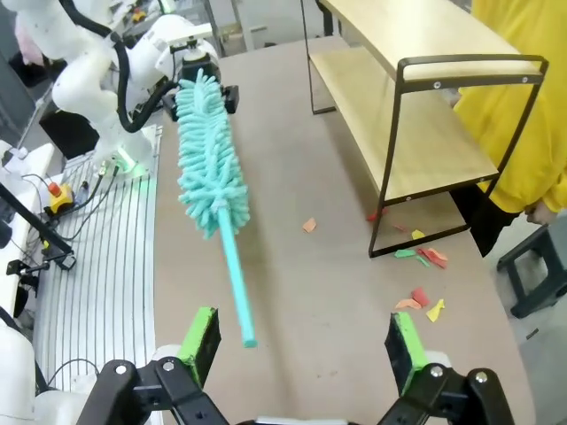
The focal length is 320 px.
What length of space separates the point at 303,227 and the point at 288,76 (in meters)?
0.504

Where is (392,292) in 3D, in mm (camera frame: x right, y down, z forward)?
(181, 119, 494)

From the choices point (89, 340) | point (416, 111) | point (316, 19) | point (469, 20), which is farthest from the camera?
point (316, 19)

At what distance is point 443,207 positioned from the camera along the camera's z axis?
56.5cm

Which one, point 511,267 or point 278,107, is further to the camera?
point 511,267

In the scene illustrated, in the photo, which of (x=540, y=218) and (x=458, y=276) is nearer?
(x=458, y=276)

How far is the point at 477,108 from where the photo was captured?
61.1 centimetres

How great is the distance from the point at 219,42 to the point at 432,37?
2.899 meters

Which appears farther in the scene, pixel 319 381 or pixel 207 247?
pixel 207 247

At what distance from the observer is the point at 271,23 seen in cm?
287.4

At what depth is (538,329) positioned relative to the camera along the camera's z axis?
1061 mm

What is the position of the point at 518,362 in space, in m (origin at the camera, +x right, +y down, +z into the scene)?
(0.388, 0.234, 0.384)

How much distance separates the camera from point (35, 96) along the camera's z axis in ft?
10.134

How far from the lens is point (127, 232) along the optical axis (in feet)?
2.673

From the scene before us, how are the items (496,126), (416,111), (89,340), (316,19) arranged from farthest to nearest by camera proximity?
1. (316,19)
2. (89,340)
3. (496,126)
4. (416,111)

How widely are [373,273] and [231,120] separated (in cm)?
51.3

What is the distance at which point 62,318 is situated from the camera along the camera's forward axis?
691 mm

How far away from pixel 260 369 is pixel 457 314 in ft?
1.079

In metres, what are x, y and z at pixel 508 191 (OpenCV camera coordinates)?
(0.525, -0.065, 0.610)

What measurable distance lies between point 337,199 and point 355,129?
16.5 cm

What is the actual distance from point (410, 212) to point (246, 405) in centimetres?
44.0

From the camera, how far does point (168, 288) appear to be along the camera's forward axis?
553mm

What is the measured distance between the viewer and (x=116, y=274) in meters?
0.748
